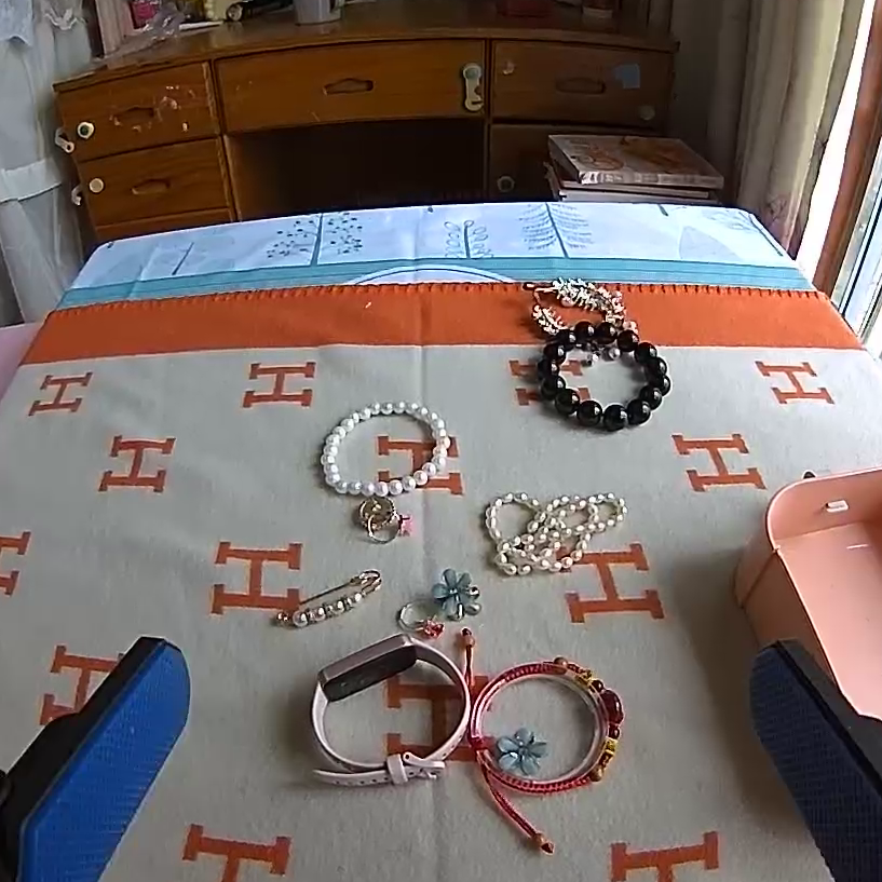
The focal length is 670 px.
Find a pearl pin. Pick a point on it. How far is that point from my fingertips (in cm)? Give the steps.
Where the fingertips would meet: at (461, 630), depth ≈ 13.1 cm
Pearl pin: at (331, 600), depth ≈ 30.4 cm
Forward = object depth − fingertip depth = 30.4 − 13.1 = 17.3 cm
Right of the fingertips ≈ -6.1 cm
Down from the fingertips ≈ 3.3 cm
Distance = √(forward² + right² + down²) = √(17.3² + (-6.1)² + 3.3²) = 18.6 cm
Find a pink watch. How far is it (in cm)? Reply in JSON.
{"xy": [390, 714], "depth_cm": 26.8}
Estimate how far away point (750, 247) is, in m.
0.55
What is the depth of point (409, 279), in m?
0.50
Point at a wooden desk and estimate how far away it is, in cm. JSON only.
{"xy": [357, 91], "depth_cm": 104.6}
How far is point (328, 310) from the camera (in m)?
0.47
